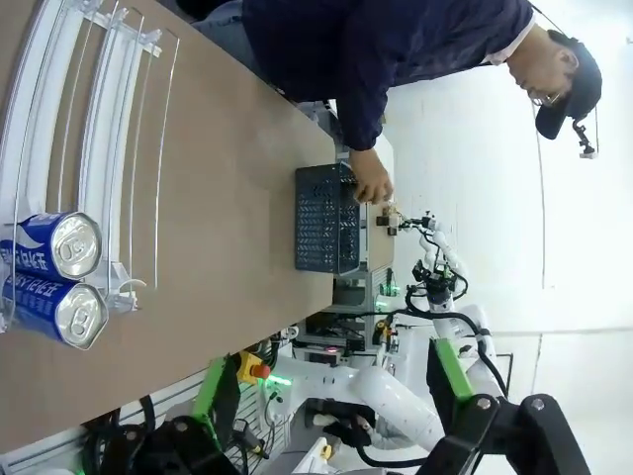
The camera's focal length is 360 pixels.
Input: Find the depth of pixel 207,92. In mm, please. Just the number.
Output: 580
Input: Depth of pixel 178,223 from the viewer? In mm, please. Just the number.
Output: 534
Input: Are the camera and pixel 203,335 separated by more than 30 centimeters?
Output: Yep
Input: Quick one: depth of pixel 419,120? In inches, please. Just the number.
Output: 173.6
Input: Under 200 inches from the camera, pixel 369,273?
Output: Yep
